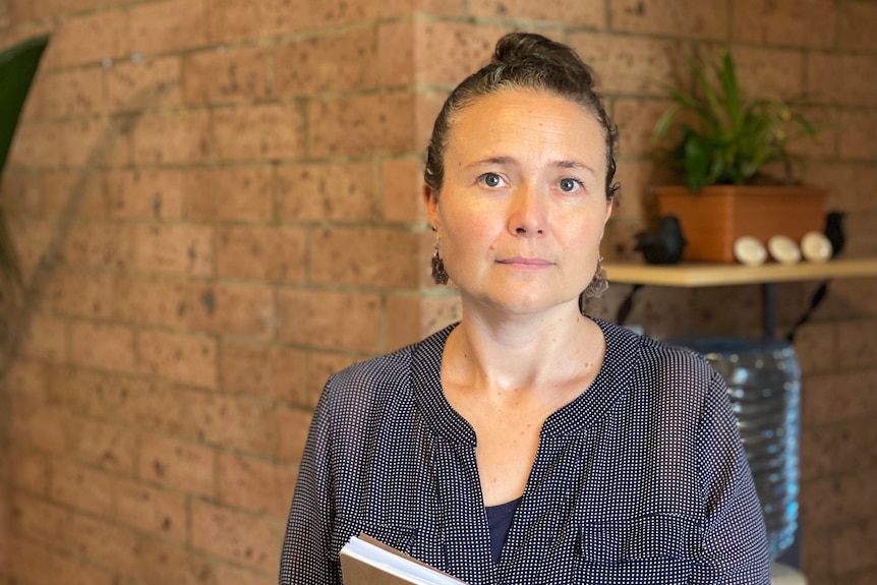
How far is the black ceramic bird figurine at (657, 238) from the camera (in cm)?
199.2
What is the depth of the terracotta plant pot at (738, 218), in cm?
211.1
